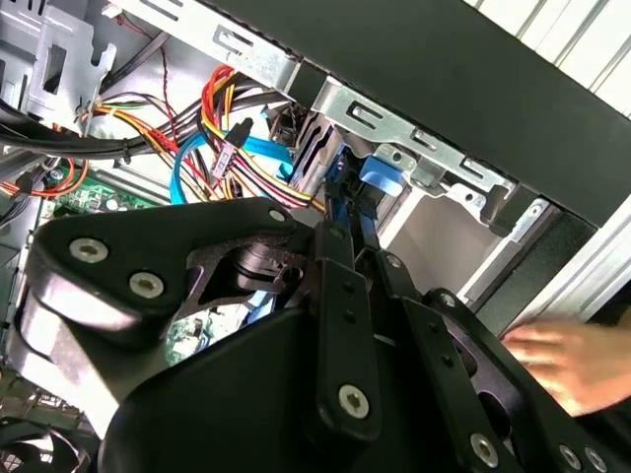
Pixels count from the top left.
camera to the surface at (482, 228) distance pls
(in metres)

0.189

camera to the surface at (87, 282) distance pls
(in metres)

0.063

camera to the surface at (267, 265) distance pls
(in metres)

0.111

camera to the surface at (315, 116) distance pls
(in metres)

0.241

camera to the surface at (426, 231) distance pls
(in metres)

0.260

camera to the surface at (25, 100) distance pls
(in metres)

0.262

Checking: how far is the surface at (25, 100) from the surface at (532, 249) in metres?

0.319

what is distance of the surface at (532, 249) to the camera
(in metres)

0.156

